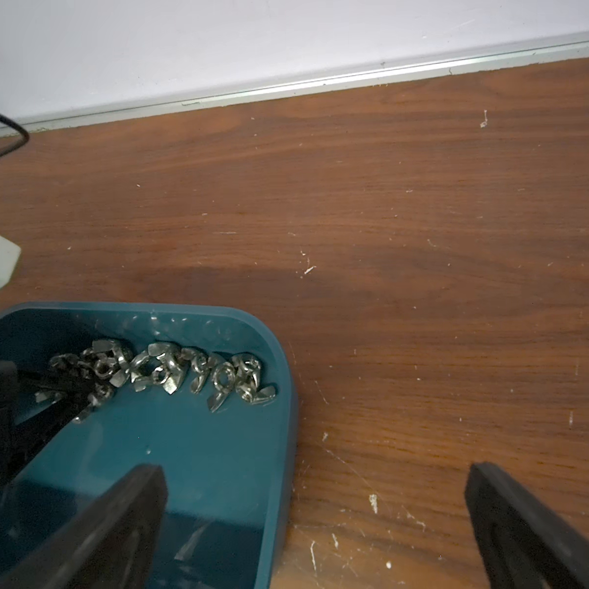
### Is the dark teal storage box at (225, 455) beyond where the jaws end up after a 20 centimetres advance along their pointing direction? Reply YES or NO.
NO

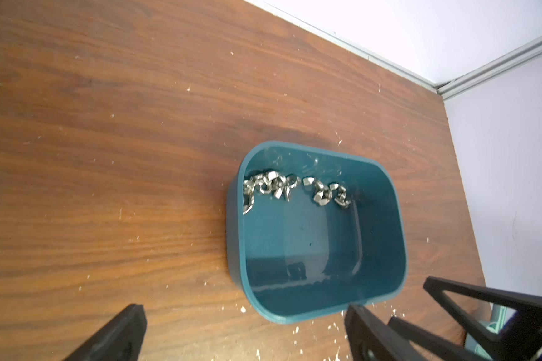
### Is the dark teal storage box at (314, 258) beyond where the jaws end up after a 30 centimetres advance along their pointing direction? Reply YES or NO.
NO

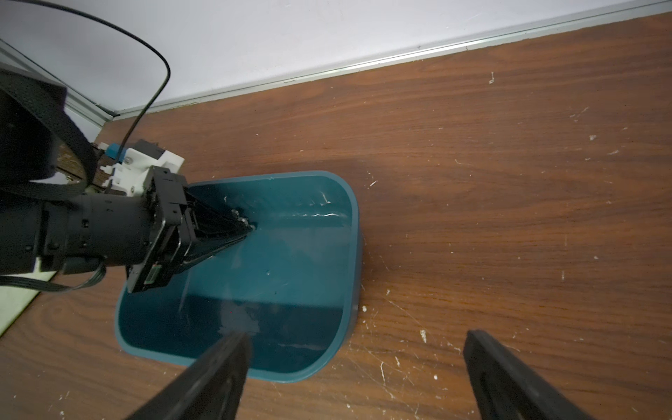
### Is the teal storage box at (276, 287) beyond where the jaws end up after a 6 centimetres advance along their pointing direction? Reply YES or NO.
YES

